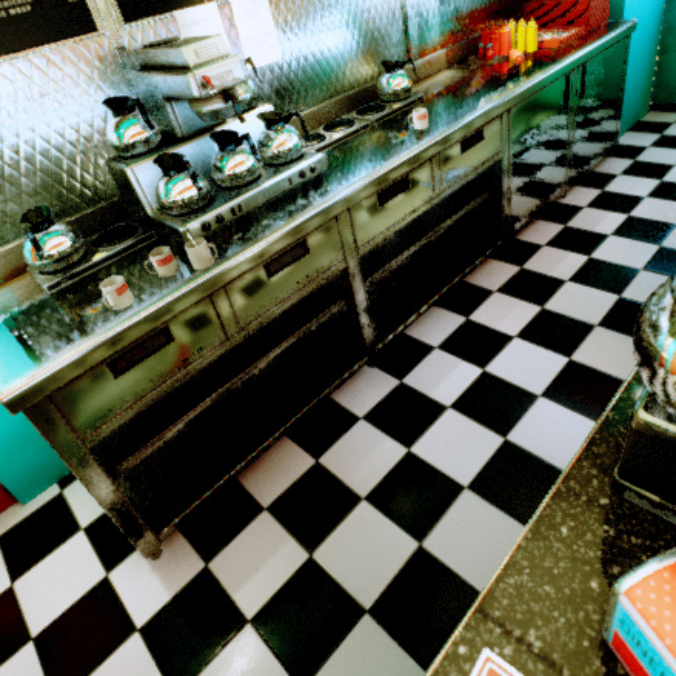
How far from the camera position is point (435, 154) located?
261 centimetres

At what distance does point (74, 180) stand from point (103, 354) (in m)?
1.02

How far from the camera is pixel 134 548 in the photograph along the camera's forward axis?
2.44 metres

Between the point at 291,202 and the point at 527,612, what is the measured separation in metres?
1.89

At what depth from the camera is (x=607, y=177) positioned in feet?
13.7

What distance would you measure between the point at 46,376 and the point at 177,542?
44.4 inches

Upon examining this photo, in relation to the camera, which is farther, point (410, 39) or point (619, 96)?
point (619, 96)

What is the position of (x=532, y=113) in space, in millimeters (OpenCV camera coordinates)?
(1326, -1543, 3186)

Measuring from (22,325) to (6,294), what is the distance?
348 mm

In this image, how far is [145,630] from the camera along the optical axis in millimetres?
2156

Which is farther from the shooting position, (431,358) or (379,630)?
(431,358)

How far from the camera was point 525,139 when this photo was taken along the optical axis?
3.25 meters

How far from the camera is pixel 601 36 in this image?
3536mm

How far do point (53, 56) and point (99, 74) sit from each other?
191 mm

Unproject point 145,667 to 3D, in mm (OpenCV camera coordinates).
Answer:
(-734, 1243, 2054)

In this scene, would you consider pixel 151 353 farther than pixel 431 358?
No

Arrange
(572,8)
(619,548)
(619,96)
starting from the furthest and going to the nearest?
(619,96) → (572,8) → (619,548)

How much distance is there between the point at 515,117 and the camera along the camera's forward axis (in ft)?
10.1

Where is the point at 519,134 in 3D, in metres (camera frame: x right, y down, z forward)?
(1.23, -1.39, 3.18)

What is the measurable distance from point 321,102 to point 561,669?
304cm

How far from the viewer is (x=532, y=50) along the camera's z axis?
3.55 meters

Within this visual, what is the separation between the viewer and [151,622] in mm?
2173

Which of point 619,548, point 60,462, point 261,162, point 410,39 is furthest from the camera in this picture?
point 410,39
